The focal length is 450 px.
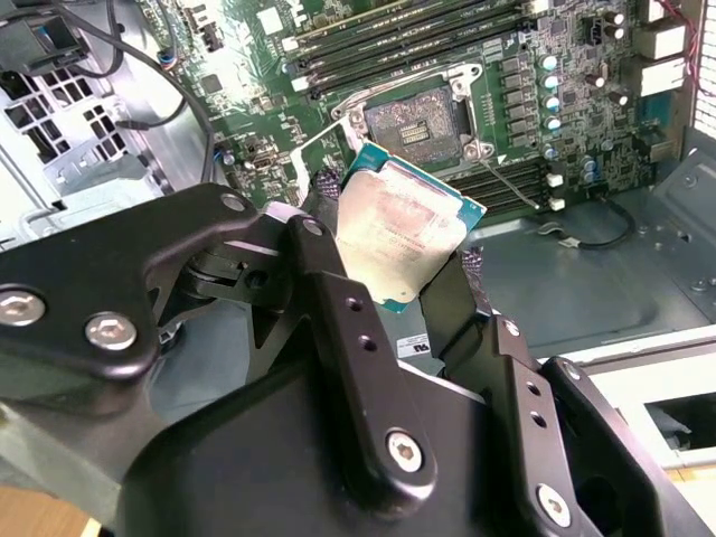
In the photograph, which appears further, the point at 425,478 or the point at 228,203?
the point at 228,203

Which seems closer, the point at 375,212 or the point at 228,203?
the point at 228,203

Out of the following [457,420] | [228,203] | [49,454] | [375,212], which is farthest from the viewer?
[375,212]

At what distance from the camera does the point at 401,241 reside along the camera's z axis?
138mm

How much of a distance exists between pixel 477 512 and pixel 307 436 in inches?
1.14

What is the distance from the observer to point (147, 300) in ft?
0.233

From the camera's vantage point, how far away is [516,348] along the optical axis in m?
0.111

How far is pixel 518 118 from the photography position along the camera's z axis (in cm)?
30.1

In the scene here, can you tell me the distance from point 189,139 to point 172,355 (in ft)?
0.555

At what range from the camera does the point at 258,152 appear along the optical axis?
0.323m

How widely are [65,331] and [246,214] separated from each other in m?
0.052

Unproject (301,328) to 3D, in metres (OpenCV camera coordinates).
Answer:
(-0.011, 0.012, 0.090)

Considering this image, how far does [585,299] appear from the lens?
267 millimetres

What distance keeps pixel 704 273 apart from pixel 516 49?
0.171 m

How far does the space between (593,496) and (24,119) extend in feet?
1.012

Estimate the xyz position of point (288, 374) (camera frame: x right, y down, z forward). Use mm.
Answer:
(-12, 18, 75)

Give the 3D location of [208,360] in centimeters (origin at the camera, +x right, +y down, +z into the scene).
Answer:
(-10.9, 7.0, 32.7)

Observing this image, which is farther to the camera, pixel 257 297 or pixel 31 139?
pixel 31 139

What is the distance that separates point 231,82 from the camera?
29.5 centimetres

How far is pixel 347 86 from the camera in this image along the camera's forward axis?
0.292 meters

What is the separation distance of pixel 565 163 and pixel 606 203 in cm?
4.4

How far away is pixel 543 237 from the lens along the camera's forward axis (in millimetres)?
329

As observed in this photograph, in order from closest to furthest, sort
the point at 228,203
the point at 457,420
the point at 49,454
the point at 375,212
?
the point at 49,454 → the point at 457,420 → the point at 228,203 → the point at 375,212
